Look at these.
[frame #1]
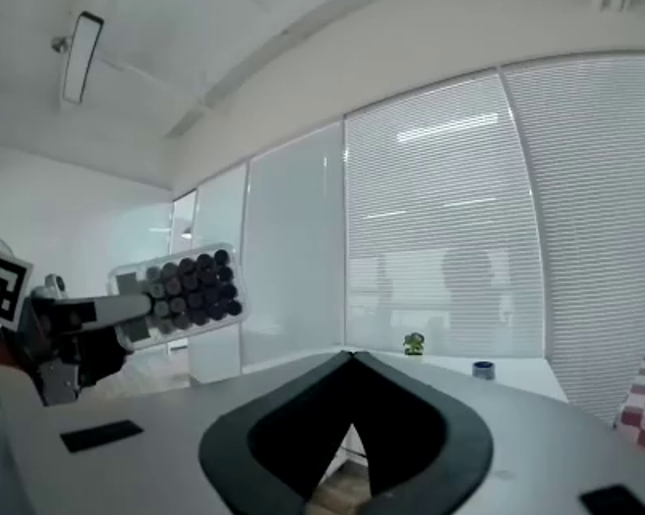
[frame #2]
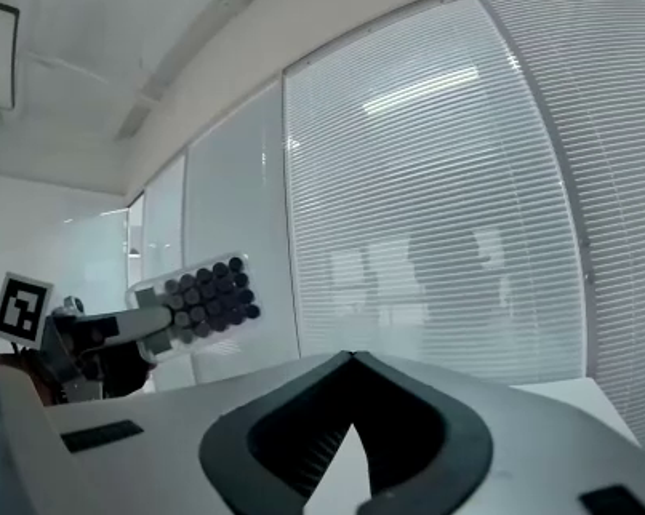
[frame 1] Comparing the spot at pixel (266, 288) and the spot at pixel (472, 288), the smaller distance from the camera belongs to the spot at pixel (472, 288).
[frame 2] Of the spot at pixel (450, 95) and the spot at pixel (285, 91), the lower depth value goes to the spot at pixel (450, 95).
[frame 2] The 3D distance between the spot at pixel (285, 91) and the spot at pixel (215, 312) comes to 1104 mm.
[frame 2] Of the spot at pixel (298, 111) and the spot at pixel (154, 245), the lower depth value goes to the spot at pixel (298, 111).
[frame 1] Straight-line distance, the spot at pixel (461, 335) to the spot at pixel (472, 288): 227 mm.
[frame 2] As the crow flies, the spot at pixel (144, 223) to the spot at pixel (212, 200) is 1218 mm.
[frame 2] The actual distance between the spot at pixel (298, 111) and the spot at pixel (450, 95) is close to 643 mm.
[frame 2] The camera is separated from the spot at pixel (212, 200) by 1309 mm.
